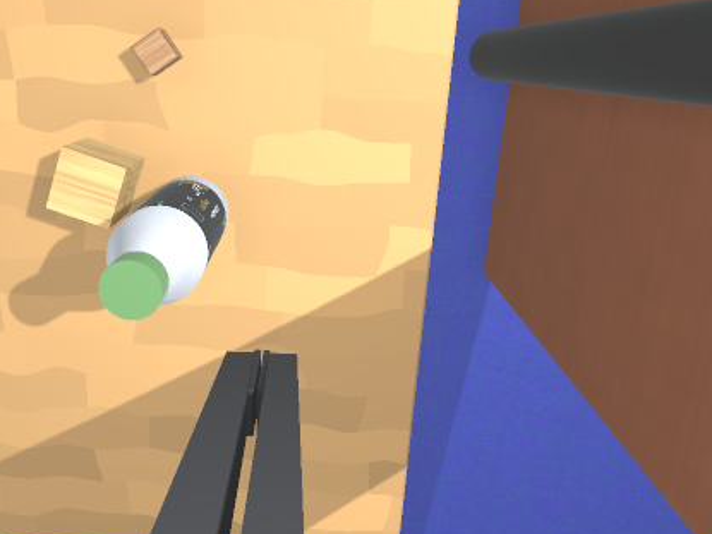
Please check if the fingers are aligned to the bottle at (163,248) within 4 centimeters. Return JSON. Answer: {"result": false}
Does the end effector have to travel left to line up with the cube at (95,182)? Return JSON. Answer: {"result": true}
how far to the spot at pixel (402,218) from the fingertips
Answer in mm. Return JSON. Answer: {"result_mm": 278}
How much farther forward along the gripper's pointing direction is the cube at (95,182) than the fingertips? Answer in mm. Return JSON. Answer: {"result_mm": 224}
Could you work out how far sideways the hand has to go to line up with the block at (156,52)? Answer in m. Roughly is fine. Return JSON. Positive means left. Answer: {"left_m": 0.09}
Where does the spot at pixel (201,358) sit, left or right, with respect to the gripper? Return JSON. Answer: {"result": "left"}
